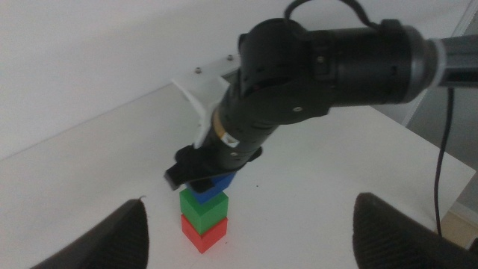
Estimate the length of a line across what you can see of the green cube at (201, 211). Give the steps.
True size ≈ 6.4 cm
Edge pixels: (181, 210), (226, 214)
Size in the image = √((226 − 181)² + (214 − 210)²) = 45 px
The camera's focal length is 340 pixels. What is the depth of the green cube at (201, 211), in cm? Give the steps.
Distance from the camera = focal length × true size / size in the image = 340 × 6.4 / 45 = 48.4 cm
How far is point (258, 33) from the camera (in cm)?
24.0
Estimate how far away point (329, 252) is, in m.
0.542
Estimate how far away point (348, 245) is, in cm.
55.3
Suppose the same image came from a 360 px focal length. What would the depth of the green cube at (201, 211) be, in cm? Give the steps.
Distance from the camera = focal length × true size / size in the image = 360 × 6.4 / 45 = 51.2 cm
